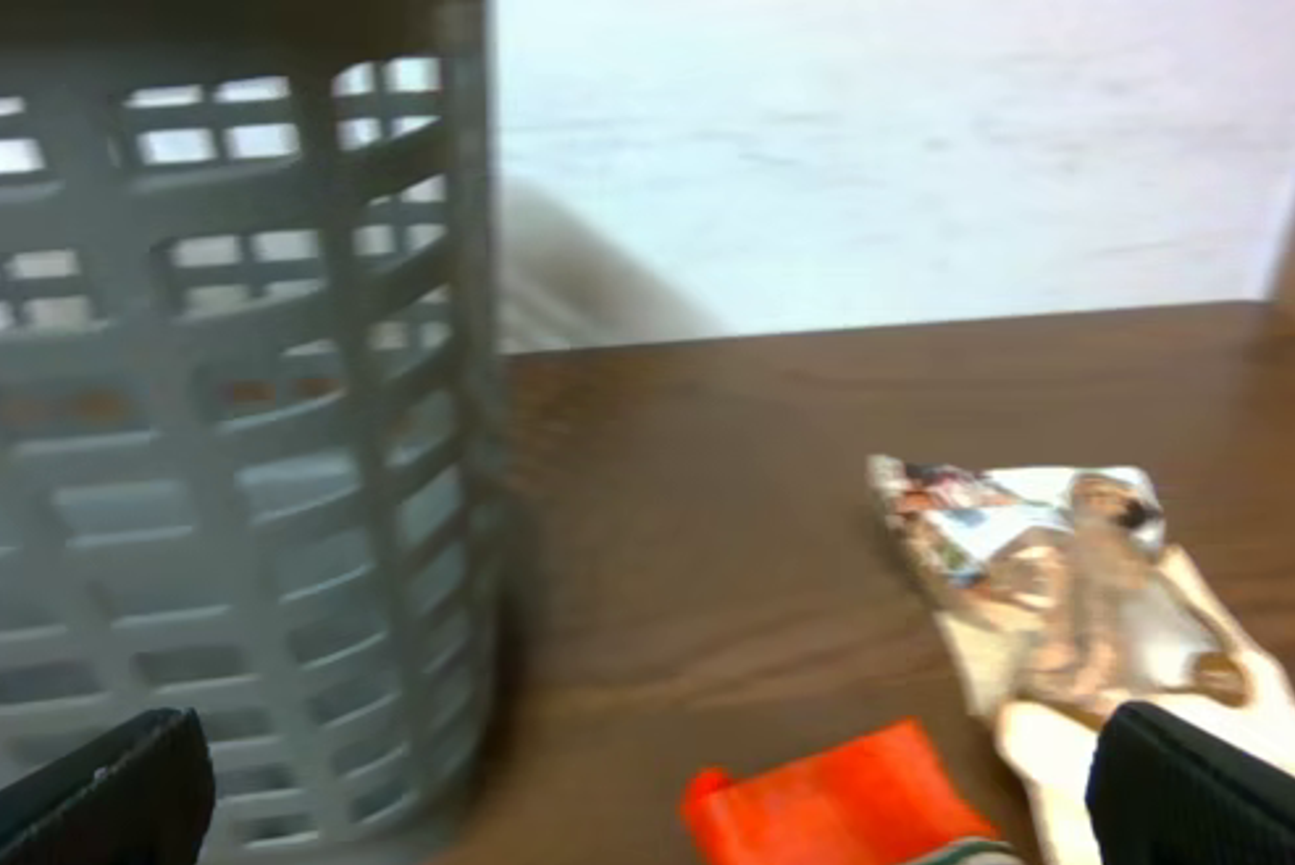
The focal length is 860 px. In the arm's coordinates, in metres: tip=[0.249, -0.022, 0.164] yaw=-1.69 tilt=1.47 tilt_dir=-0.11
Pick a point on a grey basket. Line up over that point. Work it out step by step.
Grey basket: at (156, 353)
Going straight down, the gripper lands: below the image
Error right in the image ≈ -0.084 m
Error up in the image ≈ 0.072 m
Image right, in the arm's axes = (cos(yaw), sin(yaw)) = (cos(-1.69), sin(-1.69)) = (-0.119, -0.993)
Image up, in the arm's axes = (-sin(yaw), cos(yaw)) = (0.993, -0.119)
Move = error right × image right + error up × image up = -0.084 × (-0.119, -0.993) + 0.072 × (0.993, -0.119) = (0.081, 0.075) m
Target = tip + move = (0.249, -0.022) + (0.081, 0.075) = (0.330, 0.053) m
Distance to move = √(0.081² + 0.075²) = 0.110 m
Lined up before the move (within 0.02 m)? 0.110 ≥ 0.02, so no
